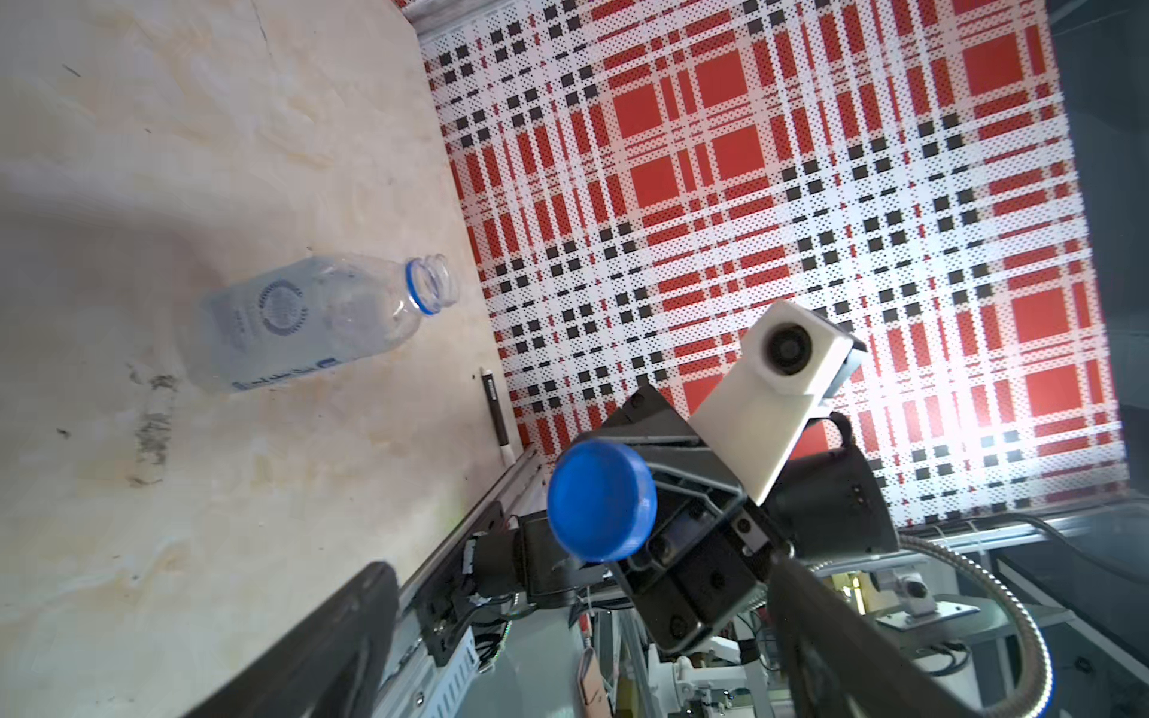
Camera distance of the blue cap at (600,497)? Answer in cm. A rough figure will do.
It's about 11 centimetres away.
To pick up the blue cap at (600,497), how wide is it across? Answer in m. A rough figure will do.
Roughly 0.03 metres.
